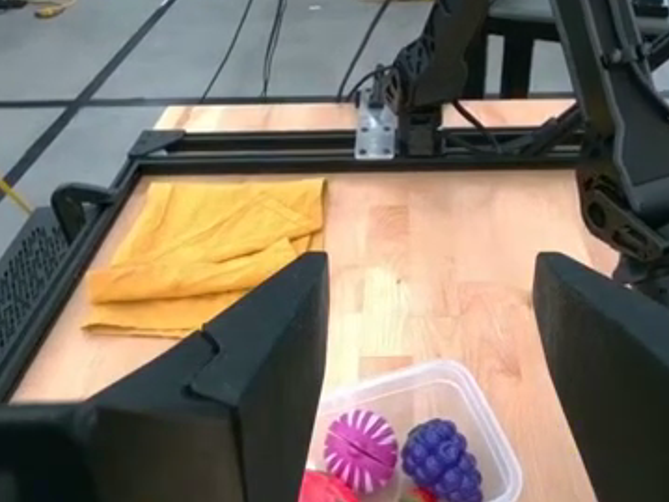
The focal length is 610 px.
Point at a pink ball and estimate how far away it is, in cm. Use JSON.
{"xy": [362, 443], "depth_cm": 42.7}
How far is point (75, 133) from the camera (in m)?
2.605
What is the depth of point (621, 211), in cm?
38.5
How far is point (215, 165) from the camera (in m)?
0.779
